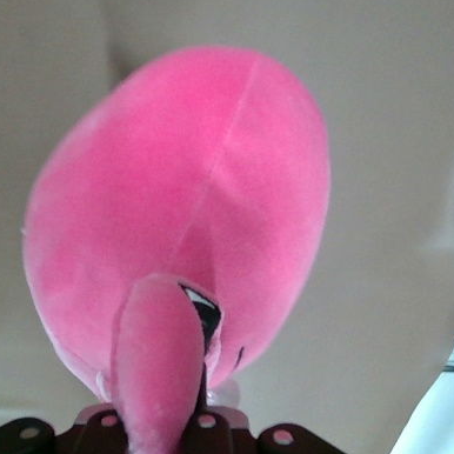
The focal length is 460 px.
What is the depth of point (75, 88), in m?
0.556
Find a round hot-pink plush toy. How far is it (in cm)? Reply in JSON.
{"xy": [188, 182], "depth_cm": 19.6}
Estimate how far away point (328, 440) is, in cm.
106.1
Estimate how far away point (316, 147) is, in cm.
23.0
